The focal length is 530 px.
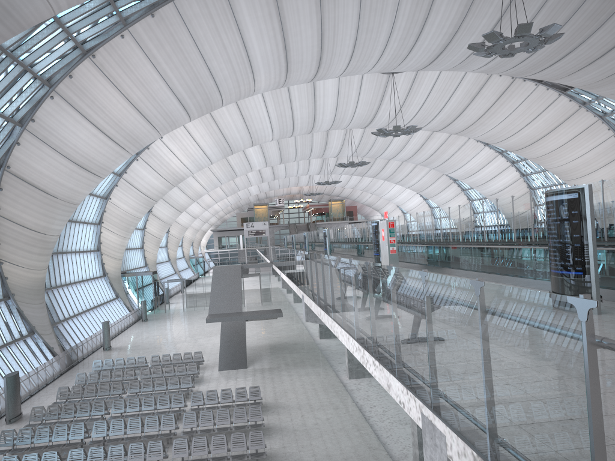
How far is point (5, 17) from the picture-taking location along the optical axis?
45.3 ft

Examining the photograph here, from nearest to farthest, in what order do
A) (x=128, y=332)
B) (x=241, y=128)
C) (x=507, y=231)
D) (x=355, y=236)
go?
(x=507, y=231), (x=355, y=236), (x=128, y=332), (x=241, y=128)

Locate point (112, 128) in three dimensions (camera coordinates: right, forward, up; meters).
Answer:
(-10.11, 27.62, 5.31)

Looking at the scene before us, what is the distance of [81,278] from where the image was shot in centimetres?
4012

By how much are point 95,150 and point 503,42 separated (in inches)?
814

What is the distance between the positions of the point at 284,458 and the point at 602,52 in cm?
2954

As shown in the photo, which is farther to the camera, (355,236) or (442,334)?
(355,236)

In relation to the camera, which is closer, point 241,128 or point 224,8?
point 224,8

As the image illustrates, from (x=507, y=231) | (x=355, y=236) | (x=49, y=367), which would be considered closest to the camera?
(x=507, y=231)

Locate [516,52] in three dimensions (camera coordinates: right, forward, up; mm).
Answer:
(9549, 24300, 8125)

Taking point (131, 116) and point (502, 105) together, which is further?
point (502, 105)

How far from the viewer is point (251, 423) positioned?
1865cm

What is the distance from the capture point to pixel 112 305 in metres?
44.8

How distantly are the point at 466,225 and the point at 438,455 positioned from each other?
50.2ft

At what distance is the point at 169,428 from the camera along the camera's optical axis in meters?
17.2

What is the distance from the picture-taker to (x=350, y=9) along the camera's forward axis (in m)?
26.7

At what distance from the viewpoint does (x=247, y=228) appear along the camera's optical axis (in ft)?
110

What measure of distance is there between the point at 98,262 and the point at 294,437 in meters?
32.9

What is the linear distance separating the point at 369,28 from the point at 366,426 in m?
20.3

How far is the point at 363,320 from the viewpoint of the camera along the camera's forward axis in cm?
634

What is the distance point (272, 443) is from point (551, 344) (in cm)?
1578

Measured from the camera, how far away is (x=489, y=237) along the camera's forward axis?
55.0 feet

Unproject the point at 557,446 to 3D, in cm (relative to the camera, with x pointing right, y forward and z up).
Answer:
(110, 235, -95)
